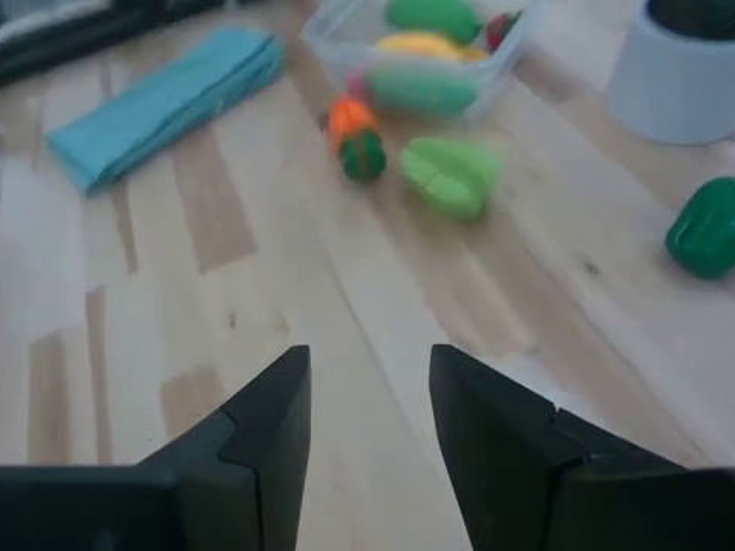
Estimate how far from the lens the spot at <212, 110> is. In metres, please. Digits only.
0.464
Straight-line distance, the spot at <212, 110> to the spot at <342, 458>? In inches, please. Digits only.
13.7
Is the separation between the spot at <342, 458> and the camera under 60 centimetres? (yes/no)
Yes.
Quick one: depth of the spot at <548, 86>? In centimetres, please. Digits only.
43.6
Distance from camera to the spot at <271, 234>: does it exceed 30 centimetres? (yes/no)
Yes.
